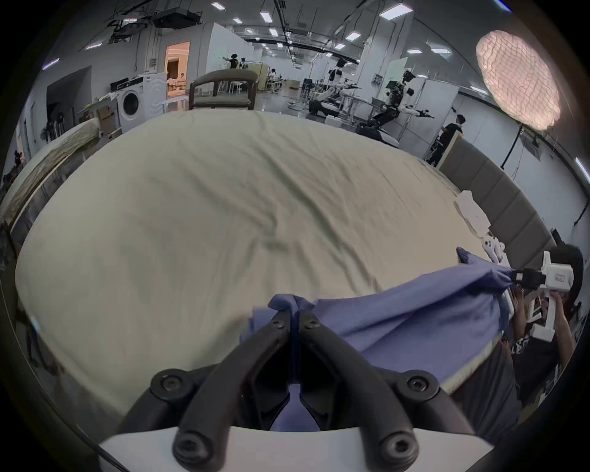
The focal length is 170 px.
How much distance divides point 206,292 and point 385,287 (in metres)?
0.248

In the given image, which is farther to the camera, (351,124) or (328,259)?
(351,124)

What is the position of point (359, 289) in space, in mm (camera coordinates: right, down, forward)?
(89, 75, 226)

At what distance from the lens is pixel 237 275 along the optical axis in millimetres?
204

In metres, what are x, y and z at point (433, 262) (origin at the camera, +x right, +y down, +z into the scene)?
(0.307, 0.058, 0.305)

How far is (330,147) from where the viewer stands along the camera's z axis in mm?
572

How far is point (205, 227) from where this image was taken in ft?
0.778

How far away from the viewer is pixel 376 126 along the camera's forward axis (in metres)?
2.192

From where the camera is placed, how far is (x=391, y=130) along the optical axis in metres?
3.089

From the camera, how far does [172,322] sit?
14.5 centimetres

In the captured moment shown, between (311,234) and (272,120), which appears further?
(272,120)

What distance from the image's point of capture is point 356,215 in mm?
335

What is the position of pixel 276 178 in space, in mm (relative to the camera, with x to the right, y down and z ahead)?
(-41, -125, 358)

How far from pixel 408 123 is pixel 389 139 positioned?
113.5 centimetres

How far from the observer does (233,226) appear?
0.823 feet

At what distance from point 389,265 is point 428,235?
0.214m

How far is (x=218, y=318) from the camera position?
0.542 feet

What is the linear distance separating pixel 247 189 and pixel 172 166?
215 mm

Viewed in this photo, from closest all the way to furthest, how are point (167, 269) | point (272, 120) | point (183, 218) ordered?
point (167, 269) < point (183, 218) < point (272, 120)

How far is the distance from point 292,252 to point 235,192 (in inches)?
6.28

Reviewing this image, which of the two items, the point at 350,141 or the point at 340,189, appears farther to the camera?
the point at 350,141

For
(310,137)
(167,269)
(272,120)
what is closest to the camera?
(167,269)

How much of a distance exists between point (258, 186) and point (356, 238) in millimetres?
206
